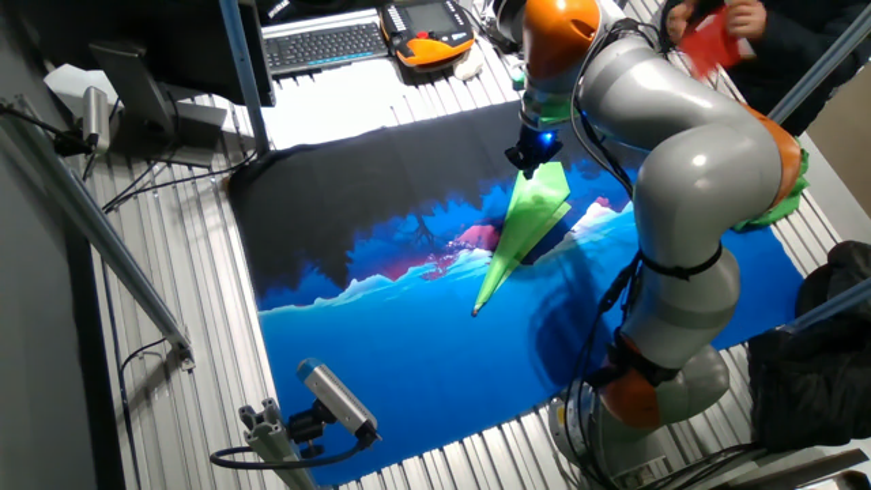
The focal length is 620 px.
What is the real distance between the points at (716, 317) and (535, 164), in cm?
55.6
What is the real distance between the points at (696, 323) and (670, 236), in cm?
16.8
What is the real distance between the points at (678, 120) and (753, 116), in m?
0.092
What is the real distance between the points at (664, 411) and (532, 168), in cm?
58.5
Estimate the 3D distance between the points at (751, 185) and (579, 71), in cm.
41.4
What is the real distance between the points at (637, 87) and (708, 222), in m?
0.224
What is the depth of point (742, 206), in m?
0.755
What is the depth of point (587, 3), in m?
0.991
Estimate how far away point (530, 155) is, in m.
1.270
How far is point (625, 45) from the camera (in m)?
0.903
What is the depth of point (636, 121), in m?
0.871
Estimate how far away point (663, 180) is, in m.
0.758
